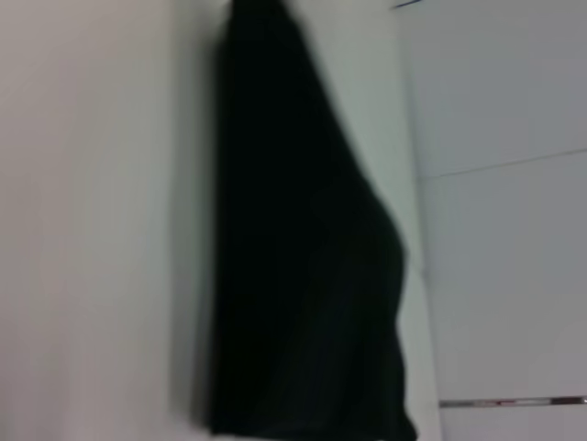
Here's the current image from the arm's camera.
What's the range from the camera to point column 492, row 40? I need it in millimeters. 1037
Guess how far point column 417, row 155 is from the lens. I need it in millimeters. 986
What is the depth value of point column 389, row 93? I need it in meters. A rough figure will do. 0.81
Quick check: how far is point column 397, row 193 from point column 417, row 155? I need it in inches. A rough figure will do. 10
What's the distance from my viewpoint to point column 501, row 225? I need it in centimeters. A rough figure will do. 91
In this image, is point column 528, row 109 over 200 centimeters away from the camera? nope
